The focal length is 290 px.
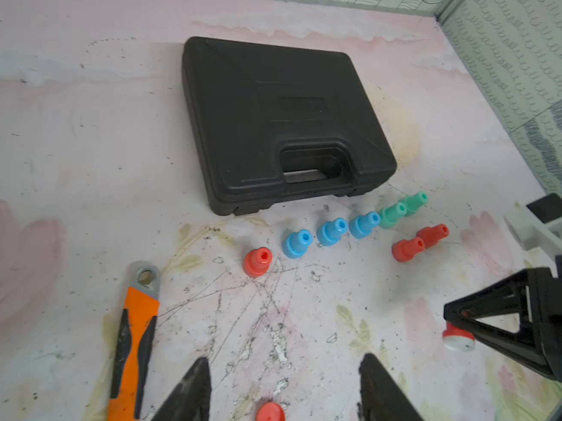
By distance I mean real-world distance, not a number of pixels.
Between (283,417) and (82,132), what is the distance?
0.33 m

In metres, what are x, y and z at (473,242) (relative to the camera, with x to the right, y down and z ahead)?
(0.304, 0.047, 0.450)

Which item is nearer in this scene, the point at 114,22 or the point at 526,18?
the point at 114,22

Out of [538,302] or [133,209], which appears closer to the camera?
[538,302]

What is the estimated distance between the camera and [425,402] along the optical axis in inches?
12.71

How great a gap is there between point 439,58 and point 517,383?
59.6 cm

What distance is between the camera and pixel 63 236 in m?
0.26

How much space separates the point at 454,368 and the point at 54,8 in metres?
0.63

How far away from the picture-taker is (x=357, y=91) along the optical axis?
1.257 ft

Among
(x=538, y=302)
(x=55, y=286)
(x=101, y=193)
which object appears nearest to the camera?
(x=538, y=302)

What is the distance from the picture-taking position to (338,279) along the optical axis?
1.125 ft

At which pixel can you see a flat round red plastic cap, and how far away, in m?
(270, 419), 0.262 m

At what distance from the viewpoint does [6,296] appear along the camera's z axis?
0.23 metres

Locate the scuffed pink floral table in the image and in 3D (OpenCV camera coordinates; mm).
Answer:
[14, 138], at (-252, -64, 279)

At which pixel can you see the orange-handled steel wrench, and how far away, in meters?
[132, 346], 0.238 meters

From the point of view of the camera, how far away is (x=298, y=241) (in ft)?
1.00

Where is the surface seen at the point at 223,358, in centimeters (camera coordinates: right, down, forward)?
(-5.3, 12.9, 27.0)

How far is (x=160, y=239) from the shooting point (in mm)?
291

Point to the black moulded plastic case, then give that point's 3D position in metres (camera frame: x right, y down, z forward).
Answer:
[280, 115], at (0.000, -0.098, 0.318)

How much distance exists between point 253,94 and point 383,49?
395 mm

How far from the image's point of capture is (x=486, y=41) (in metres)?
0.69
